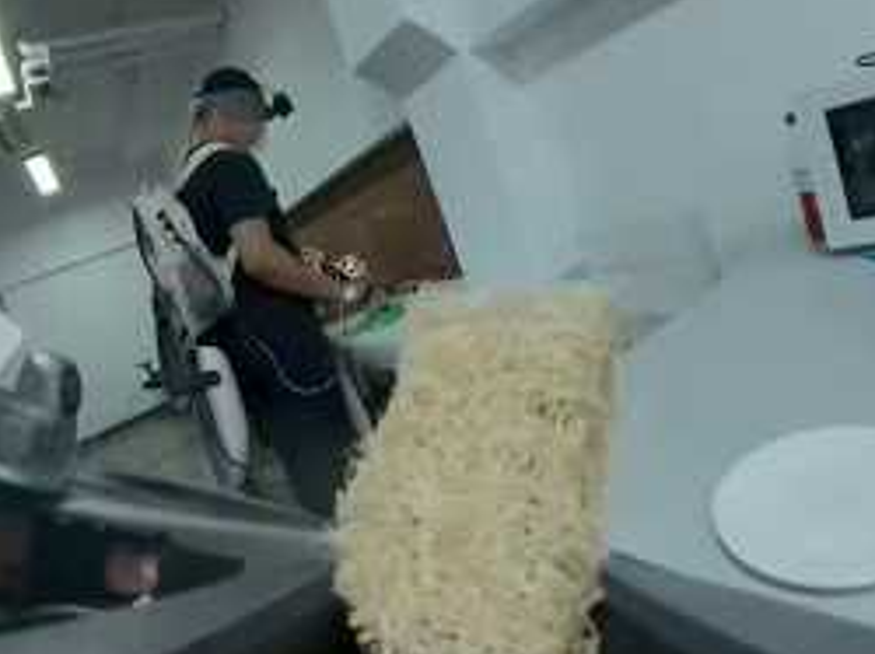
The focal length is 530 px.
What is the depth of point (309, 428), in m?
1.463
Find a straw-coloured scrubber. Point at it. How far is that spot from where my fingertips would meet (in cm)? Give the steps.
Where the fingertips would meet: pixel (416, 552), depth ≈ 10.7 cm
Straw-coloured scrubber: pixel (481, 480), depth ≈ 9.8 cm
Forward = object depth − fingertip depth = 9.8 − 10.7 = -0.9 cm
Right of the fingertips ≈ 1.3 cm
Down from the fingertips ≈ -1.9 cm
Distance = √(forward² + right² + down²) = √((-0.9)² + 1.3² + (-1.9)²) = 2.5 cm
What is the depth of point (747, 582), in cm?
25.0
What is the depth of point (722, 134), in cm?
123.4
